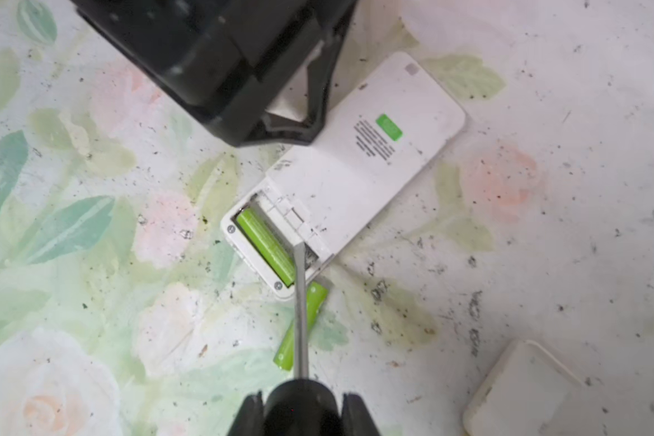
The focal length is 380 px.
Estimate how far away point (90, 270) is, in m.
0.20
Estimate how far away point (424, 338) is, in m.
0.20
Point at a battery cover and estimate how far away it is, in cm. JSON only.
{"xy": [526, 404], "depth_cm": 19.1}
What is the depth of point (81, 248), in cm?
20.5
